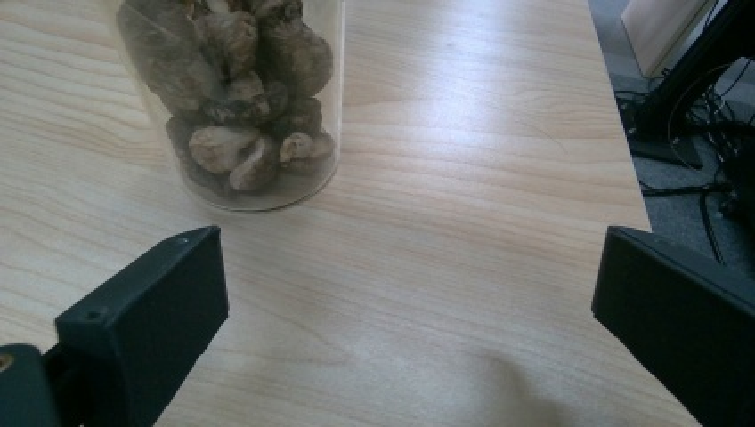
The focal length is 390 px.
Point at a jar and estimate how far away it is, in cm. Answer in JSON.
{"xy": [234, 61], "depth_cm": 10.2}
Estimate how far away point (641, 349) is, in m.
0.080
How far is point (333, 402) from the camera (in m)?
0.101
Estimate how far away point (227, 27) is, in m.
0.097
